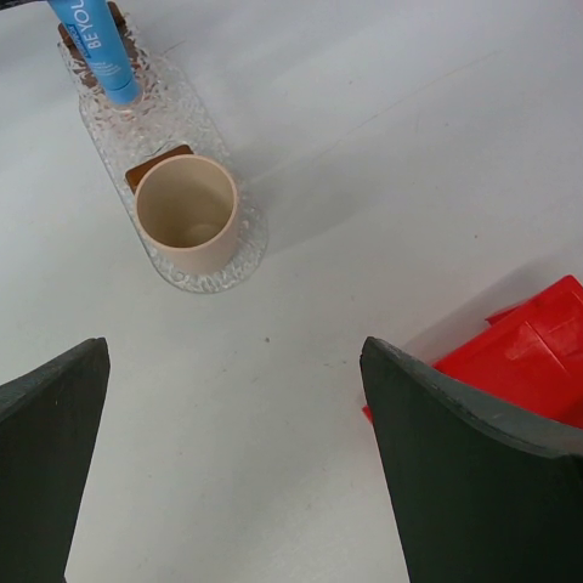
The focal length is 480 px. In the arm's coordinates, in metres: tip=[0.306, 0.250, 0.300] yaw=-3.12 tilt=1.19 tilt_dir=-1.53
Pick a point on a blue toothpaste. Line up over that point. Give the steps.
Blue toothpaste: pixel (88, 18)
Spot straight below the gripper: (255, 407)
Gap right in the image ≈ -0.108 m
Gap up in the image ≈ 0.254 m
Image right, in the arm's axes = (cos(yaw), sin(yaw)) = (cos(-3.12), sin(-3.12)) = (-1.000, -0.022)
Image up, in the arm's axes = (-sin(yaw), cos(yaw)) = (0.022, -1.000)
Move = gap right × image right + gap up × image up = -0.108 × (-1.000, -0.022) + 0.254 × (0.022, -1.000) = (0.114, -0.252) m
New position = tip + move = (0.306, 0.250) + (0.114, -0.252) = (0.420, -0.002) m
Distance to move = √(0.114² + (-0.252)²) = 0.277 m
Lined up before the move (within 0.02 m)? 0.277 ≥ 0.02, so no
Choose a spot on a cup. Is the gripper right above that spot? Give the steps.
Cup: pixel (187, 199)
Spot straight below the gripper: (255, 407)
Gap right in the image ≈ -0.053 m
Gap up in the image ≈ 0.171 m
Image right, in the arm's axes = (cos(yaw), sin(yaw)) = (cos(-3.12), sin(-3.12)) = (-1.000, -0.022)
Image up, in the arm's axes = (-sin(yaw), cos(yaw)) = (0.022, -1.000)
Move = gap right × image right + gap up × image up = -0.053 × (-1.000, -0.022) + 0.171 × (0.022, -1.000) = (0.057, -0.170) m
New position = tip + move = (0.306, 0.250) + (0.057, -0.170) = (0.363, 0.080) m
Distance to move = √(0.057² + (-0.170)²) = 0.179 m
Lined up (within 0.02 m)? 0.179 ≥ 0.02, so no
